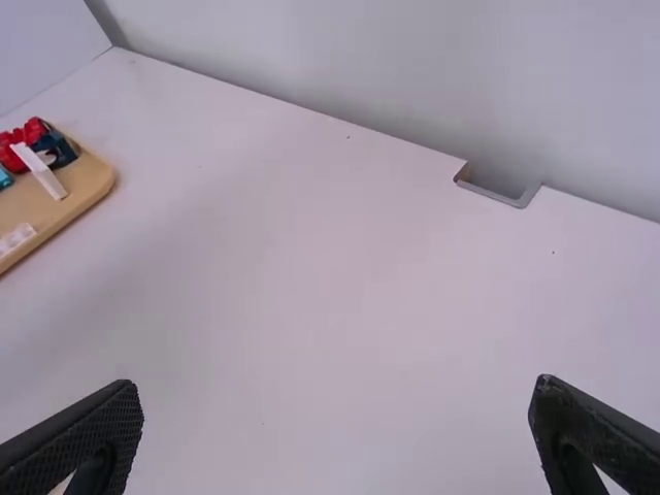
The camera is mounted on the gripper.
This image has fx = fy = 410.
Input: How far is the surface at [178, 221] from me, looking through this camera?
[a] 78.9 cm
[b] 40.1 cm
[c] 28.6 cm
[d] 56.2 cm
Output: [b] 40.1 cm
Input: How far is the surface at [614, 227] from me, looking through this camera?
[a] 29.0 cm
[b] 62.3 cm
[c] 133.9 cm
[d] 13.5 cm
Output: [a] 29.0 cm
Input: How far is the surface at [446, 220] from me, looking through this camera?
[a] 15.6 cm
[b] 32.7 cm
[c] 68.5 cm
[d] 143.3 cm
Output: [b] 32.7 cm
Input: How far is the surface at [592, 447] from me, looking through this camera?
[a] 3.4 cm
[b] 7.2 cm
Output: [b] 7.2 cm
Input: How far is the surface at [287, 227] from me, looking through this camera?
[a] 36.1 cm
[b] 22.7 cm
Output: [a] 36.1 cm
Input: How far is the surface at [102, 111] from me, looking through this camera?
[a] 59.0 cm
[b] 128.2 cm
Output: [a] 59.0 cm
